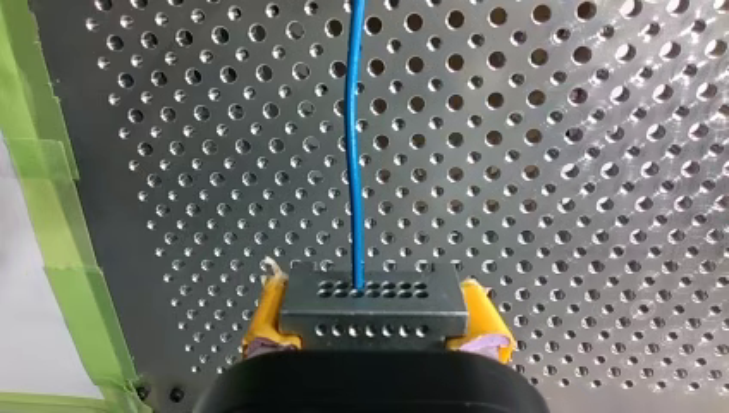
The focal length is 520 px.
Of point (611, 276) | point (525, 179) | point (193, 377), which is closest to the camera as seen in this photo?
point (525, 179)

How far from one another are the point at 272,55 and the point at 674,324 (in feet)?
0.919

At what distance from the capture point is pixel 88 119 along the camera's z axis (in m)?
0.301

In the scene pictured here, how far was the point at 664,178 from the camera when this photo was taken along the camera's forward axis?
0.273 m

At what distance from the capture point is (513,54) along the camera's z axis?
10.02 inches

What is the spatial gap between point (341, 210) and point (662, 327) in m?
0.207

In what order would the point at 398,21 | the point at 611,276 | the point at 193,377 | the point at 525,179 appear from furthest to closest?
1. the point at 193,377
2. the point at 611,276
3. the point at 525,179
4. the point at 398,21

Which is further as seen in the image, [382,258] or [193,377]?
[193,377]

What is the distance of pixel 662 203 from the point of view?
0.917 feet

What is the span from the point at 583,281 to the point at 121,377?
0.340 m

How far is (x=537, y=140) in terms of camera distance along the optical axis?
0.900ft

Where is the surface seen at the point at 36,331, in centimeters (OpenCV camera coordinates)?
(-24.8, 8.3, 39.0)

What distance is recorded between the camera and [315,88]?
0.903 feet

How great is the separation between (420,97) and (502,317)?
0.149 m

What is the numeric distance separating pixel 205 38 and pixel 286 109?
0.177ft

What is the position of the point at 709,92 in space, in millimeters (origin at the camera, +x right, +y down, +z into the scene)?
(167, -63, 252)

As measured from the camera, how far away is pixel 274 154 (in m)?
0.295

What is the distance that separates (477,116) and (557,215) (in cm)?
7.3

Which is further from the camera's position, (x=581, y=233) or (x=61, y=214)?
(x=61, y=214)

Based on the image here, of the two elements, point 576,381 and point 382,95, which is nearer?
point 382,95

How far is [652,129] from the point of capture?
0.877 feet

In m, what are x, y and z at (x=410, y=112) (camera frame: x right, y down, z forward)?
(0.023, -0.057, 0.274)

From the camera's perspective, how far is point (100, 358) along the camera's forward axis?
0.393 meters
